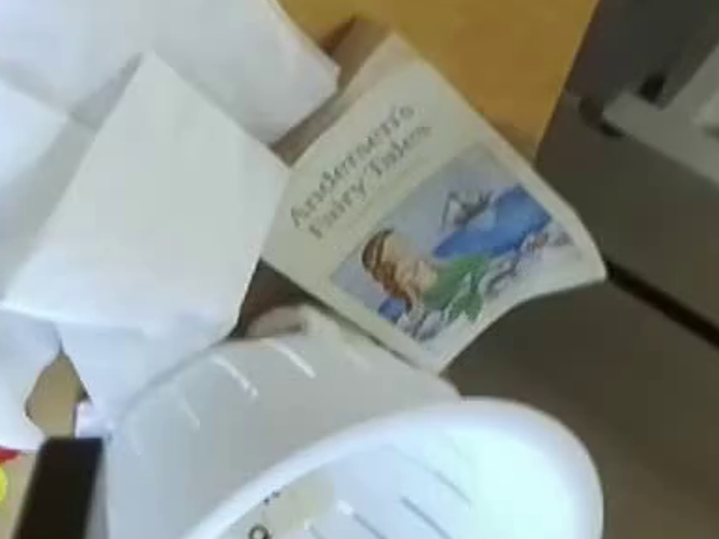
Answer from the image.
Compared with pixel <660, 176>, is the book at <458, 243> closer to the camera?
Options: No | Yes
Yes

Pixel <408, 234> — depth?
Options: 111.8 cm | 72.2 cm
72.2 cm

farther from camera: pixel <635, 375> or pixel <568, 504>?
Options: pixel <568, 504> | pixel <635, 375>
pixel <635, 375>

